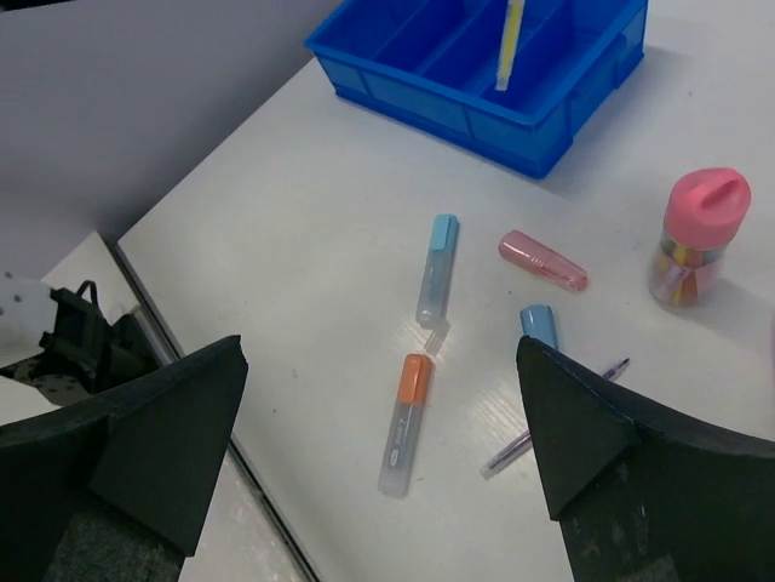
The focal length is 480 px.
If the gripper were to line up with the orange marker seen at <418, 366>, would it shift left or right?
A) right B) left
A
lateral delta fingertips to the blue marker seen at <434, 291>
A) right by 3.8 centimetres B) left by 3.8 centimetres
A
From where this photo was taken, how far away is the blue marker seen at <434, 291>?
A) 195.7 centimetres B) 93.7 centimetres C) 21.5 centimetres D) 44.9 centimetres
D
